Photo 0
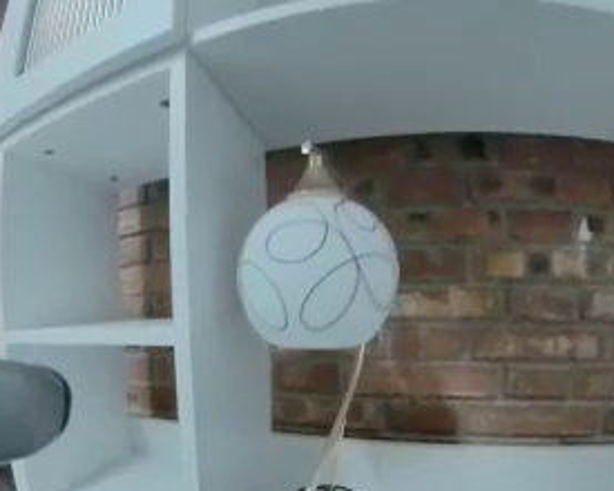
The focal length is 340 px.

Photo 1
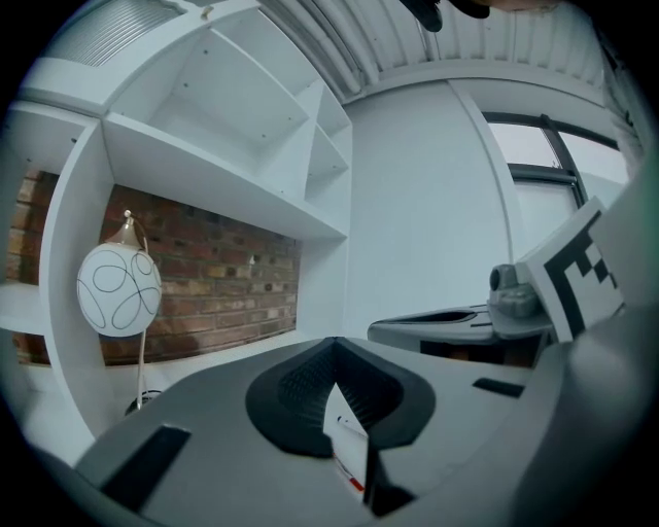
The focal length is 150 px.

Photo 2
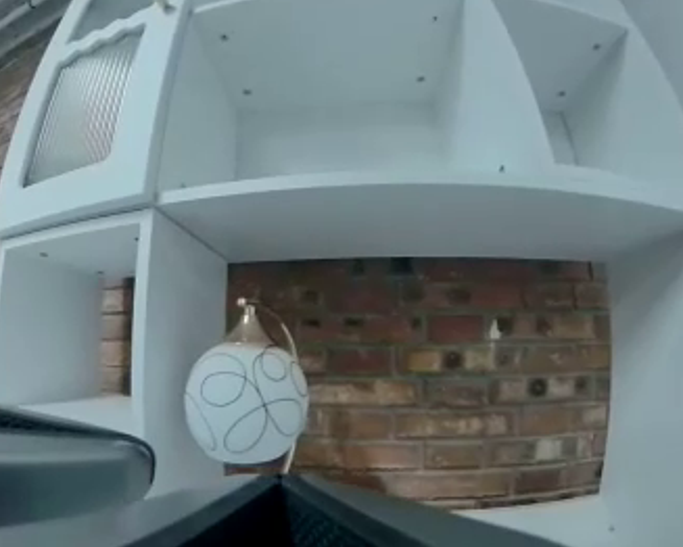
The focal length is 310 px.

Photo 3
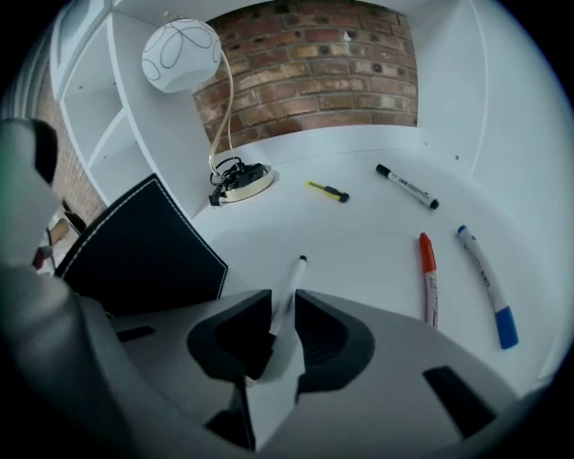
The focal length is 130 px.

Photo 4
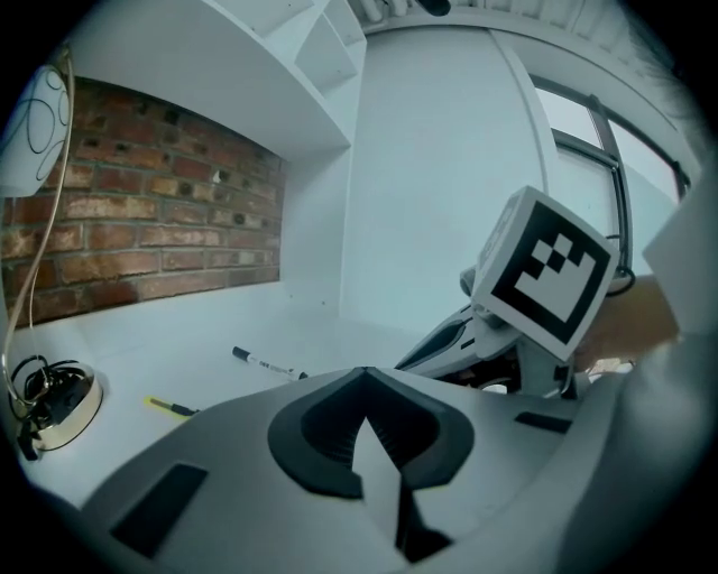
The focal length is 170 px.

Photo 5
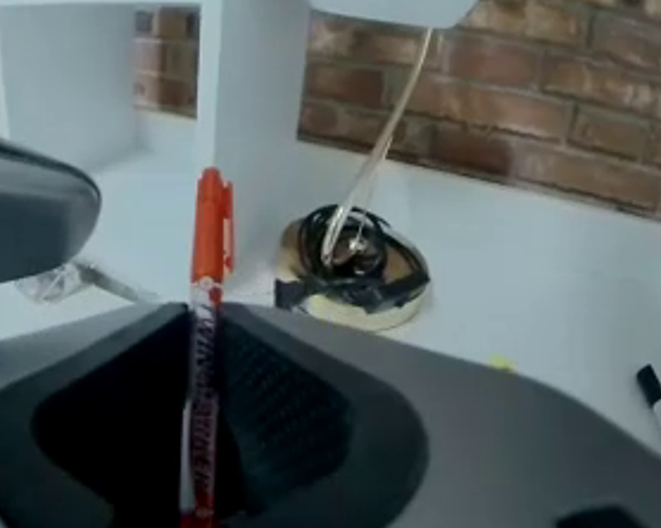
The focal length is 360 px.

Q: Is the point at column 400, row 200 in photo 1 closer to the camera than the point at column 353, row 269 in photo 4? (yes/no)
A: no
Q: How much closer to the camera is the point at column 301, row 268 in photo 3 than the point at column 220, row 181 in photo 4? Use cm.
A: 21.9
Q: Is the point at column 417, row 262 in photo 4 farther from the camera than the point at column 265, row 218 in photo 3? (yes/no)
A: yes
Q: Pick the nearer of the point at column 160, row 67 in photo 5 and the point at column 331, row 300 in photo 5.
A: point at column 331, row 300 in photo 5
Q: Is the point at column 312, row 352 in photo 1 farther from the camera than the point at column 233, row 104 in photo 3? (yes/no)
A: no
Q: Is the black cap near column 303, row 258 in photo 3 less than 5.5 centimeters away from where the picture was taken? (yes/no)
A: no
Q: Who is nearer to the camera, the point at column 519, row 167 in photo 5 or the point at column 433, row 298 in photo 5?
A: point at column 433, row 298 in photo 5
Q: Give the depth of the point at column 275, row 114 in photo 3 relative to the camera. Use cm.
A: 35.9
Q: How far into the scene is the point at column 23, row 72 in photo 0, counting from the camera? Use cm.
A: 32.6
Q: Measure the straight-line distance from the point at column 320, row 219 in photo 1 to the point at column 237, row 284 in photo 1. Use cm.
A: 38.1
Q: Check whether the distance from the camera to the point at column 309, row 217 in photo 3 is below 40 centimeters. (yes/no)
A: yes
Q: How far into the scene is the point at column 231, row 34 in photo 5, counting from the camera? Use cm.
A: 18.5
